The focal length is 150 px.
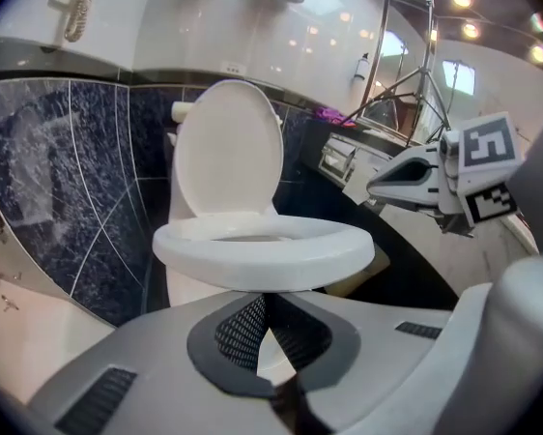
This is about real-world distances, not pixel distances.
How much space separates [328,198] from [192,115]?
3.055ft

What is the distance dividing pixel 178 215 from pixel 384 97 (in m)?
0.969

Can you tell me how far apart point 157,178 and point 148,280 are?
0.525 metres

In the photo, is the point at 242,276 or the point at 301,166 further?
the point at 301,166

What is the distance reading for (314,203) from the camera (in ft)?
3.505

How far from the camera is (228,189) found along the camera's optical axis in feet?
1.573

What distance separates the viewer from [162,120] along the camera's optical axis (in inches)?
17.08

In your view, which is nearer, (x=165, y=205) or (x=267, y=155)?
(x=267, y=155)

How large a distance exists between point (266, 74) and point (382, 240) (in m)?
0.977

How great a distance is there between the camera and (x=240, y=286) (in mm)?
93

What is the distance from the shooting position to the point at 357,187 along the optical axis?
0.470 m

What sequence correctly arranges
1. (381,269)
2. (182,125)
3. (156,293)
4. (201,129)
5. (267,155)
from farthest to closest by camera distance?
1. (381,269)
2. (156,293)
3. (267,155)
4. (201,129)
5. (182,125)

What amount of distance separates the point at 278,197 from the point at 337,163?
0.452 meters

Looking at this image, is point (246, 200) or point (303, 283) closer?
point (303, 283)

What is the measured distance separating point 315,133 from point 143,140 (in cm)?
78.5

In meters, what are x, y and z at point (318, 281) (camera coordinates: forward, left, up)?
(0.096, -0.033, -0.045)

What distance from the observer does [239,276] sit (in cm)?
9.2

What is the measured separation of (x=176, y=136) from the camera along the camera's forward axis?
0.408 meters

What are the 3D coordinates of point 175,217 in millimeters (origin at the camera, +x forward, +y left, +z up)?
(470, 348, -1)

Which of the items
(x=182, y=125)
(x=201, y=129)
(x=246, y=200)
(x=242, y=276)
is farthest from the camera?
(x=246, y=200)

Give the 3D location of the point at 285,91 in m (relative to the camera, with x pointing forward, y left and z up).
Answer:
(0.531, -0.068, 0.572)

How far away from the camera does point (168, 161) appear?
550 millimetres

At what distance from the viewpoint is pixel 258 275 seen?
9.1 centimetres
